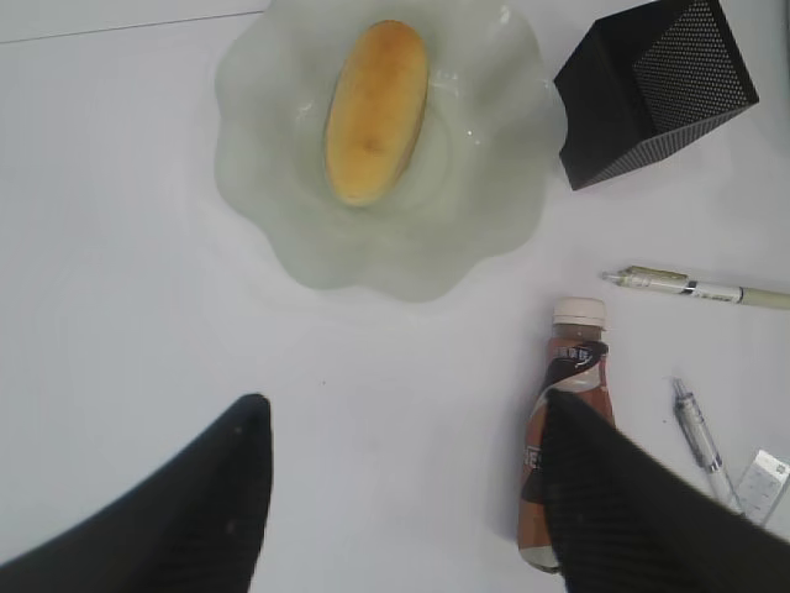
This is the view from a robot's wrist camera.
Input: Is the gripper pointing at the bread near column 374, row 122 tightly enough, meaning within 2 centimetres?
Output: no
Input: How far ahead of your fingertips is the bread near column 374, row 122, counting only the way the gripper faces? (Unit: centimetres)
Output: 26.8 centimetres
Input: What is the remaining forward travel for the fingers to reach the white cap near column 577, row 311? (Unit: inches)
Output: 9.8 inches
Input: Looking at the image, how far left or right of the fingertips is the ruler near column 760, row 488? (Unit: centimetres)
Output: right by 24.4 centimetres
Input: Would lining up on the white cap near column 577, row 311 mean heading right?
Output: yes
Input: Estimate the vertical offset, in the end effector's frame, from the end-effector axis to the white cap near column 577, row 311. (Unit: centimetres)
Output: down by 8.5 centimetres
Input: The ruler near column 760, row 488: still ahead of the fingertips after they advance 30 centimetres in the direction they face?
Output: no
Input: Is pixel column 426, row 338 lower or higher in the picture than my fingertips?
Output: higher
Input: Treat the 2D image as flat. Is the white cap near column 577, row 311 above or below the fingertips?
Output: above
